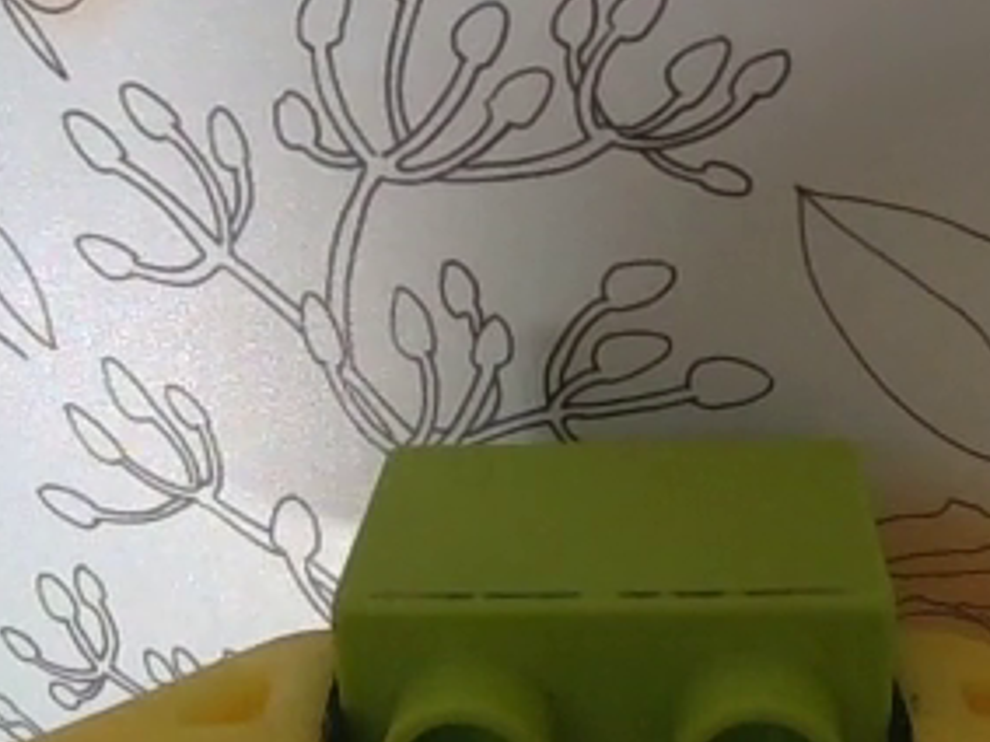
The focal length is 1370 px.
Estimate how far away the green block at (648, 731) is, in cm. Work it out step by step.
True span: about 3.1 cm
Opposite edges: (348, 731), (886, 731)
Span in the image = 886 - 348 = 538 px
Depth = focal length * true span / span in the image = 1370 * 3.1 / 538 = 7.9 cm
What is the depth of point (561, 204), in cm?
9.7
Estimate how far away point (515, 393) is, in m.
0.102
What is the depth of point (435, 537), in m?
0.082
